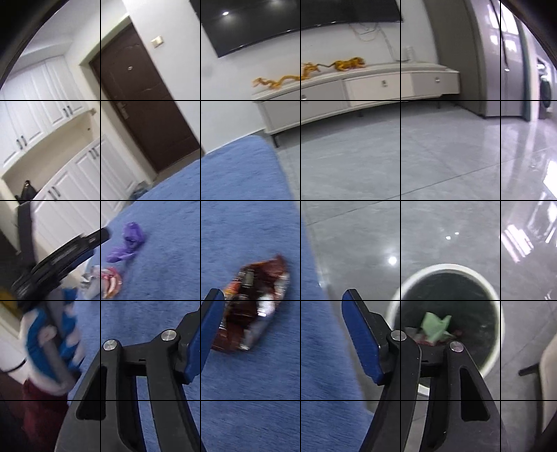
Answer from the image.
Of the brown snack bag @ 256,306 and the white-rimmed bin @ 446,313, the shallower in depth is the brown snack bag.
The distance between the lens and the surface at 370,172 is 38 inches.
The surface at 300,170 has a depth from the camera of 47 inches.
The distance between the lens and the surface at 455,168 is 31 inches.
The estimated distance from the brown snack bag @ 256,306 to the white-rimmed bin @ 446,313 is 18 inches.
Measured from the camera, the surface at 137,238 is 13 inches away.
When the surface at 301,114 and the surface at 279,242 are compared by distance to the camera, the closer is the surface at 279,242.
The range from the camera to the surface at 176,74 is 46 inches.
